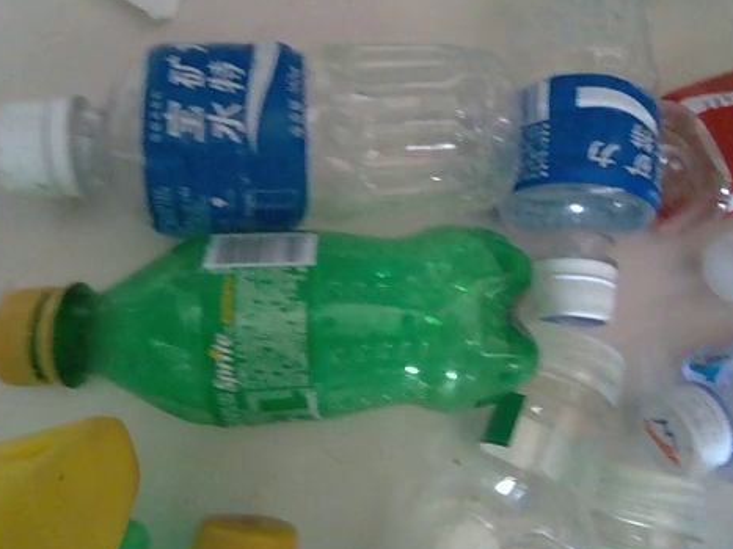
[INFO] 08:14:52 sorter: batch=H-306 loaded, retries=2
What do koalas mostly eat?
Koalas mostly eat eucalyptus leaves.
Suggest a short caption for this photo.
Assorted plastic bottles lying together
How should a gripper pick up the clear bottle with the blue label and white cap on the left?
Grip it gently around the middle so the thin plastic doesn't crumple.
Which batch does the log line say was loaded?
The log line says batch H-306 was loaded.
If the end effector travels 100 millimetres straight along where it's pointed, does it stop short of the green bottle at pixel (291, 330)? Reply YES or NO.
NO
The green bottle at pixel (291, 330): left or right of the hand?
left
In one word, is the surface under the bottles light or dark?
Light
